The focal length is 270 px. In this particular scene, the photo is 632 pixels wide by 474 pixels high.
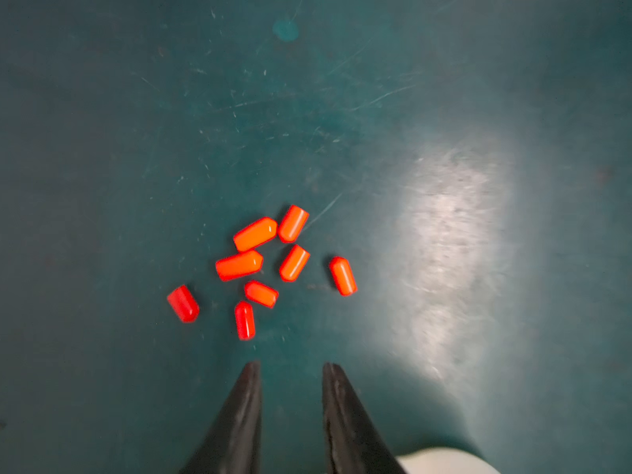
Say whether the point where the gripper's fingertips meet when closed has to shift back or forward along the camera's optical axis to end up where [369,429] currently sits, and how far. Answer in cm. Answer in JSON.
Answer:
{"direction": "back", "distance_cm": 2.9}

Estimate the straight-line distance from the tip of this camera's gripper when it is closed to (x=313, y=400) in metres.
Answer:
0.072

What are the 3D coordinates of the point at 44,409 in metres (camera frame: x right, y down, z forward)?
(-0.154, 0.092, 0.140)

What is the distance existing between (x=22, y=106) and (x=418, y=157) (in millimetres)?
228

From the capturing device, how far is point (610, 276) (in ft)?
0.564

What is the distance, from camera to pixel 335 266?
0.485 feet

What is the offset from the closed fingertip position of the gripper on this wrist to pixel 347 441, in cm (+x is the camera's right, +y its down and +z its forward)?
(1.5, -0.3, -3.1)

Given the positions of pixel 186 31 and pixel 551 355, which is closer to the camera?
pixel 186 31

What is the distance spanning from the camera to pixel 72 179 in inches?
5.47

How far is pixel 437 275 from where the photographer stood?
0.529 ft

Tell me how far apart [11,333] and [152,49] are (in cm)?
17.0

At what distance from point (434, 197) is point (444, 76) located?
6.6 cm

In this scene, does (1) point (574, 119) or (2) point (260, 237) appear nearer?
(2) point (260, 237)

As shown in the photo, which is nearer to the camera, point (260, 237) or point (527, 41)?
point (260, 237)

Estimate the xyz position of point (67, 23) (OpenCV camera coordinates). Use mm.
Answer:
(-141, -113, 137)

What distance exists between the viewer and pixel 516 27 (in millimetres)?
162

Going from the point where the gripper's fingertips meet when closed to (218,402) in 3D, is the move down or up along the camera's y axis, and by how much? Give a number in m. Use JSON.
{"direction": "down", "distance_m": 0.040}

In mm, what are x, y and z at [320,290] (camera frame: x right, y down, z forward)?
(2, 29, 154)

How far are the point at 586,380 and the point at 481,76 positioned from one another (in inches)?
7.09

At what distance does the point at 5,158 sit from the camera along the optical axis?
0.442 feet

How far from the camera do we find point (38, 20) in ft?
0.443

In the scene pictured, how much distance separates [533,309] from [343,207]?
126 millimetres

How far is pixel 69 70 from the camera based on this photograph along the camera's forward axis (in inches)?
5.41

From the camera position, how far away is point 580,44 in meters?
0.166

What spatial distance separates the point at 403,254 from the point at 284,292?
72 millimetres
